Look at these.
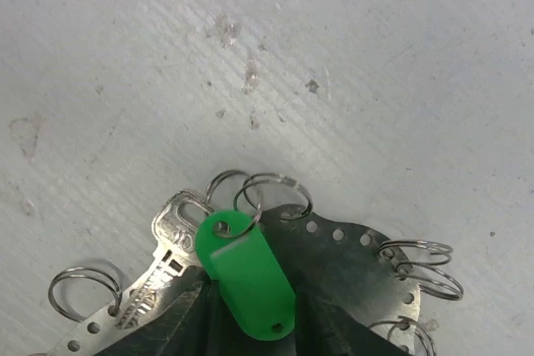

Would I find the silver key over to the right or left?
left

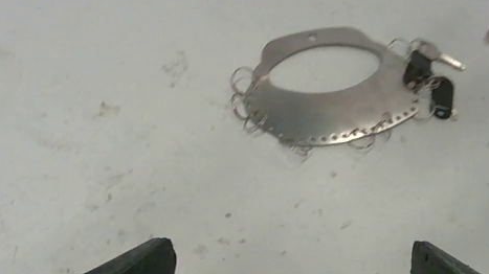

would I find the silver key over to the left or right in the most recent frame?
right

